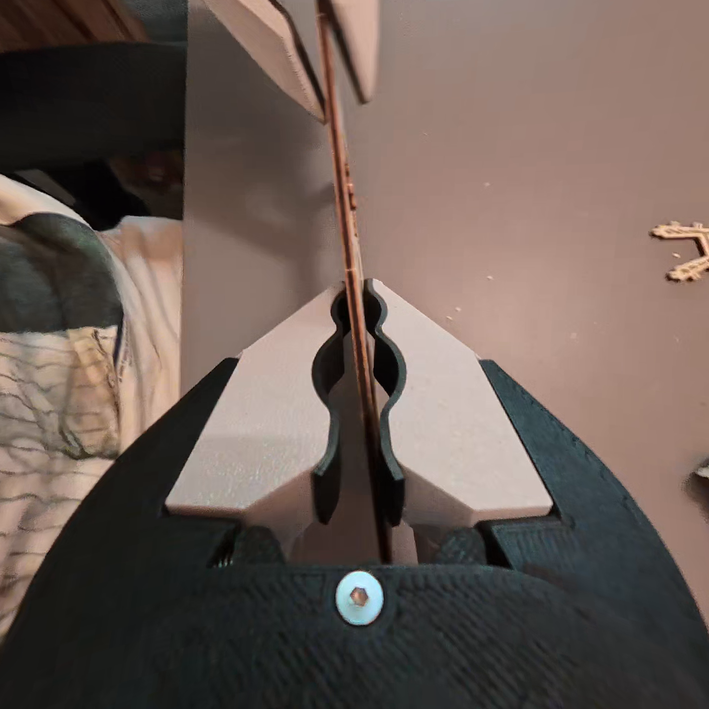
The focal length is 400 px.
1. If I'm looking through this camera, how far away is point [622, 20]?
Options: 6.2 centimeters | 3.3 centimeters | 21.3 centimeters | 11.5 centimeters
21.3 centimeters
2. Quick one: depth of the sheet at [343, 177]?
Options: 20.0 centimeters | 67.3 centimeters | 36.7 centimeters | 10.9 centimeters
10.9 centimeters
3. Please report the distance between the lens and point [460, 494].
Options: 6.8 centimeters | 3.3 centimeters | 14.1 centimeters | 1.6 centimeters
6.8 centimeters
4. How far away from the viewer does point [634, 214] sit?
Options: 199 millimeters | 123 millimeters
199 millimeters
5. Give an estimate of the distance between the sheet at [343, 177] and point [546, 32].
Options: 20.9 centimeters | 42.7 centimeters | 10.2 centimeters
20.9 centimeters
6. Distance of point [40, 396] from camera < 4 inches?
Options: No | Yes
No
